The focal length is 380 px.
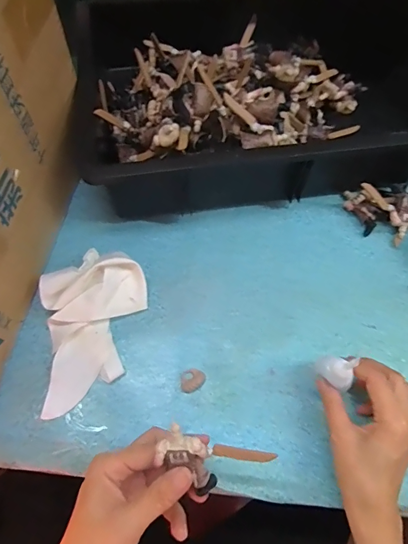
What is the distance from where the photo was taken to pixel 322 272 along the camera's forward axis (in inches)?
16.80

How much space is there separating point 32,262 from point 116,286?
0.09m

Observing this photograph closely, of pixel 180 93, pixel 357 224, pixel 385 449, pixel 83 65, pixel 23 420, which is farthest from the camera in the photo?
pixel 83 65

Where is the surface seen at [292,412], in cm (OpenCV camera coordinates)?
(8.4, 13.3, 36.4)

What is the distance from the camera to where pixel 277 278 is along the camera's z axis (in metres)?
0.42

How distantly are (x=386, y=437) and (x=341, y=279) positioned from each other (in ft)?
0.58

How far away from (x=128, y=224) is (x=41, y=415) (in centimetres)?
22.3

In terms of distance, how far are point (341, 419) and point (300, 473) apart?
2.65 inches

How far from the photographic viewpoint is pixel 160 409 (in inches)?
14.25

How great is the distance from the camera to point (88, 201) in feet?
1.53

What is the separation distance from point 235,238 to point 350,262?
0.436ft

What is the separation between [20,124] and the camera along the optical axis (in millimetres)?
325

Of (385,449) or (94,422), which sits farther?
(94,422)

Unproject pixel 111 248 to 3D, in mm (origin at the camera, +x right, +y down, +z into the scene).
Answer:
(-104, -26, 434)

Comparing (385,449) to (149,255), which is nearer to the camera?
(385,449)

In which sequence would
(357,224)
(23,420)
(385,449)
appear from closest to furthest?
(385,449) < (23,420) < (357,224)

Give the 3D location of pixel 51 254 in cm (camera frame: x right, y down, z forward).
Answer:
(-17.3, -2.0, 43.5)

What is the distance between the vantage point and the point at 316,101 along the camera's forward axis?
506 millimetres

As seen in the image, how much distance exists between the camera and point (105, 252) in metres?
0.43

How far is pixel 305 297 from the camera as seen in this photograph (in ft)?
1.35

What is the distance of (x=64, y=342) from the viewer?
1.243ft

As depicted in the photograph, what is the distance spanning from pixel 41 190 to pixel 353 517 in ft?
1.28
